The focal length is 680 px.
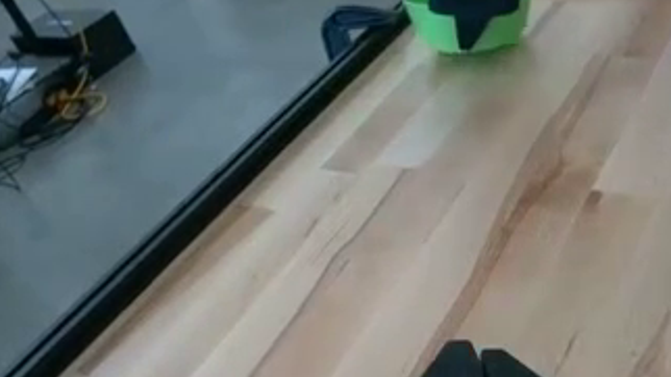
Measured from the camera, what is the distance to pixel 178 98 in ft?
9.945

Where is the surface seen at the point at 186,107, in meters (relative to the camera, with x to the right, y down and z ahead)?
(-0.599, -0.325, 2.928)

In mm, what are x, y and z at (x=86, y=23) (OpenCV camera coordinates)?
(-1172, -775, 3501)

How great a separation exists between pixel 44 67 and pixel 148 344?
3.207m

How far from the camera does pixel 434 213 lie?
46.2cm

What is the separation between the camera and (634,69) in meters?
0.523

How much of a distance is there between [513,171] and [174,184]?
2104 millimetres

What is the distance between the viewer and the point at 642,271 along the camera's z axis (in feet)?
1.178

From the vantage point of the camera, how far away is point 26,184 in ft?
9.277

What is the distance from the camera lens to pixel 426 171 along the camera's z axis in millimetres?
503

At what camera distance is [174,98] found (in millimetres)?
3040

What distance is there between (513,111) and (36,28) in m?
3.538

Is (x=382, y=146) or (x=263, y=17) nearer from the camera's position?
(x=382, y=146)

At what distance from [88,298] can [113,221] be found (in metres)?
1.996

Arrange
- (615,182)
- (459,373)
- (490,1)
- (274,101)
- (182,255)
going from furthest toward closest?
(274,101), (182,255), (490,1), (615,182), (459,373)

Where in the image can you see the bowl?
(507, 23)

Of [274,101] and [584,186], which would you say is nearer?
[584,186]

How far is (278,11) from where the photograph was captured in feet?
11.378
